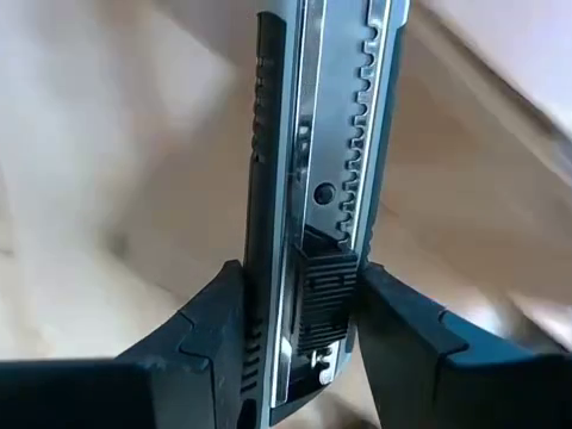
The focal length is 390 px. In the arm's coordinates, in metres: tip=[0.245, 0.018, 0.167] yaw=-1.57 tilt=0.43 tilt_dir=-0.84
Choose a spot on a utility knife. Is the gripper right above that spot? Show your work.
Utility knife: pixel (319, 179)
Spot straight below the gripper: (305, 279)
Offset right in the picture ≈ -0.006 m, ignoring height (the point only appears right of the landing spot because of the viewpoint)
Offset up in the picture ≈ 0.028 m
Picture right, in the arm's axes = (cos(yaw), sin(yaw)) = (cos(-1.57), sin(-1.57)) = (0.001, -1.000)
Picture up, in the arm's axes = (-sin(yaw), cos(yaw)) = (1.000, 0.001)
Move = offset right × picture right + offset up × picture up = -0.006 × (0.001, -1.000) + 0.028 × (1.000, 0.001) = (0.028, 0.006) m
Goal = tip + move = (0.245, 0.018) + (0.028, 0.006) = (0.273, 0.024) m
Distance to move = √(0.028² + 0.006²) = 0.029 m
Lined up (within 0.02 m)? 0.029 ≥ 0.02, so no
